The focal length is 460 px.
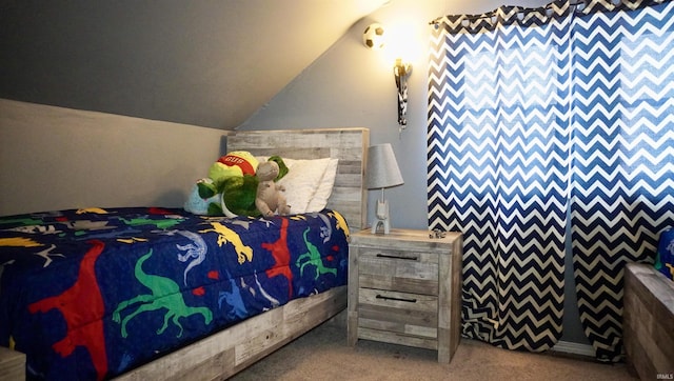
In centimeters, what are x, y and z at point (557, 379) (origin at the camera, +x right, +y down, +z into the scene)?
(101, 86, 208)

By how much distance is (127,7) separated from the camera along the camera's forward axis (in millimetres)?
1911

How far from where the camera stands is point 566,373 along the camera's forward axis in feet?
7.05

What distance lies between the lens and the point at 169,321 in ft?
4.67

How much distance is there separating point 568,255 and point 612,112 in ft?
2.50

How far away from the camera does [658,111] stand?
84.9 inches

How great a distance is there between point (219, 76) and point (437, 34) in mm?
1307

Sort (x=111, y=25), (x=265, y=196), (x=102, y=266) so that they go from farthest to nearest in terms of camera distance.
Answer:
(x=265, y=196), (x=111, y=25), (x=102, y=266)

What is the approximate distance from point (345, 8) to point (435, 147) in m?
1.00

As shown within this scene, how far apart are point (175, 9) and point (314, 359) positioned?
178 centimetres

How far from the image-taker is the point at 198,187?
246 centimetres

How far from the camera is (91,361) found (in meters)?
1.18

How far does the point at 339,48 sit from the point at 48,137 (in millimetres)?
1753

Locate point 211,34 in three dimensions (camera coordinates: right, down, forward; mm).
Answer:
(-654, -812, 2363)

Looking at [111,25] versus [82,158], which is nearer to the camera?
[111,25]

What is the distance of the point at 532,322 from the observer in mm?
2414

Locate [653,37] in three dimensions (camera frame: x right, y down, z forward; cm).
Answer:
(151, -73, 217)

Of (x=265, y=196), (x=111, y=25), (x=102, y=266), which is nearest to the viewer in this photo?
(x=102, y=266)

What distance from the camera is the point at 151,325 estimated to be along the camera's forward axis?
1.36 metres

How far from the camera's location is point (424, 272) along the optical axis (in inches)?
88.1

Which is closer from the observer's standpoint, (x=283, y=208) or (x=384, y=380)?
(x=384, y=380)

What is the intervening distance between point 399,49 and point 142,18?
1490mm

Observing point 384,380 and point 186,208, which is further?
point 186,208
